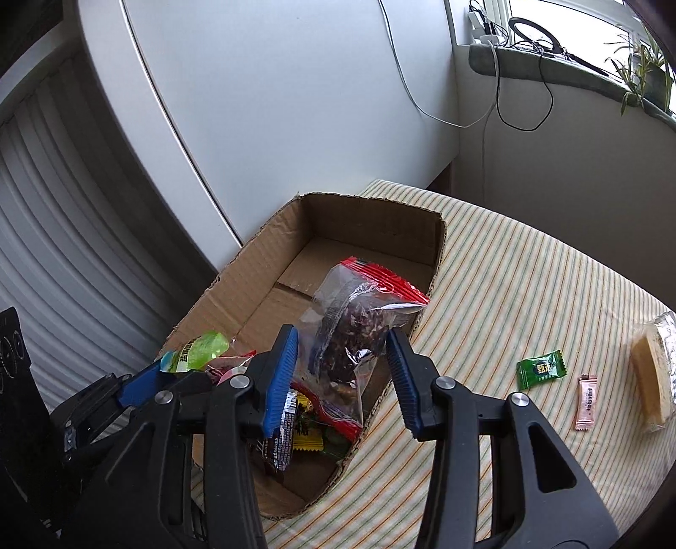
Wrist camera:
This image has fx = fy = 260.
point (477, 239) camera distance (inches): 10.2
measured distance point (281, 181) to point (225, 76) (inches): 5.3
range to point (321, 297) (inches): 4.9
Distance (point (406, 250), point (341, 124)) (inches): 7.4
